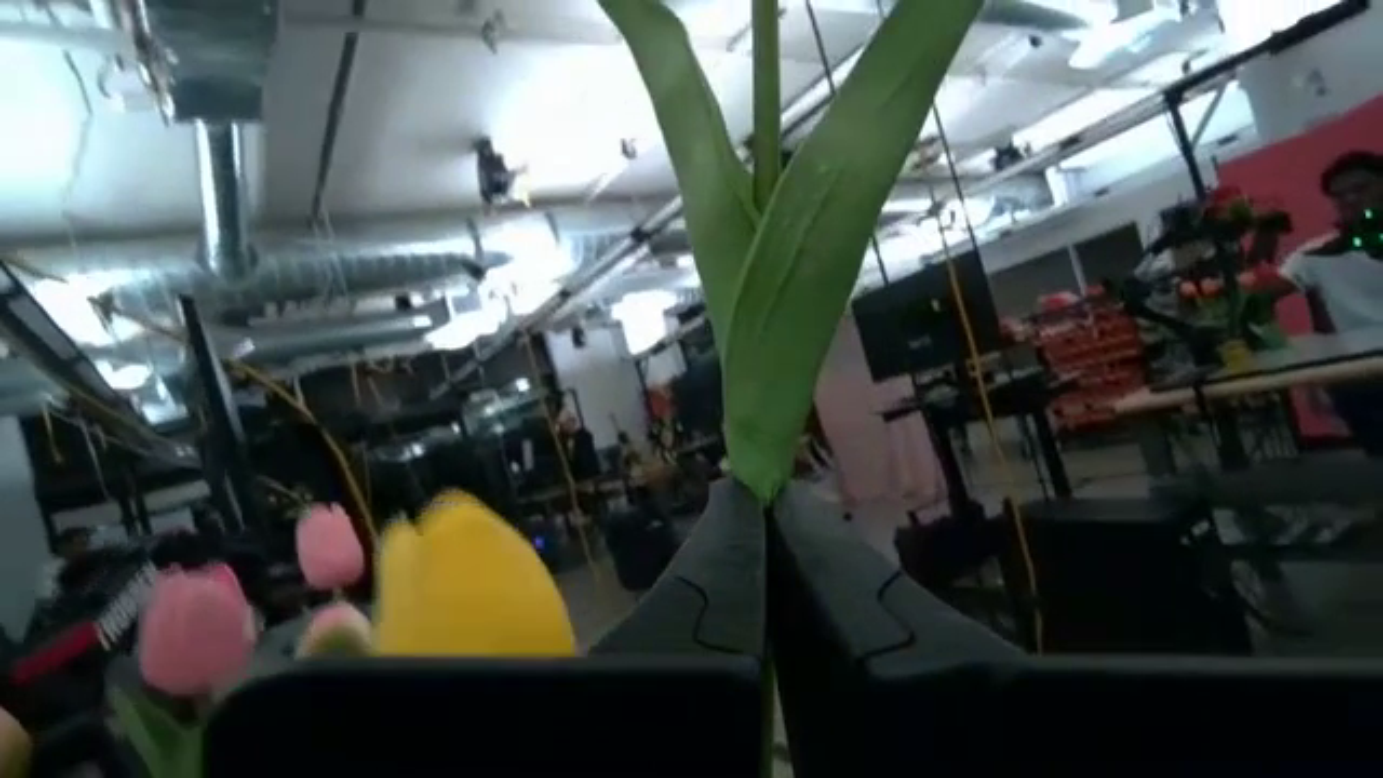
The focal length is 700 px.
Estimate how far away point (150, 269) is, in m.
3.791
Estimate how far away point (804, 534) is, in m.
0.085
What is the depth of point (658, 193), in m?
5.484
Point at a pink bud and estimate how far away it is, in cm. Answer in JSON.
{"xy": [329, 543], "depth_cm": 41.1}
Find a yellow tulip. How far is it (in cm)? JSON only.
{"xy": [467, 604], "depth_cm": 12.3}
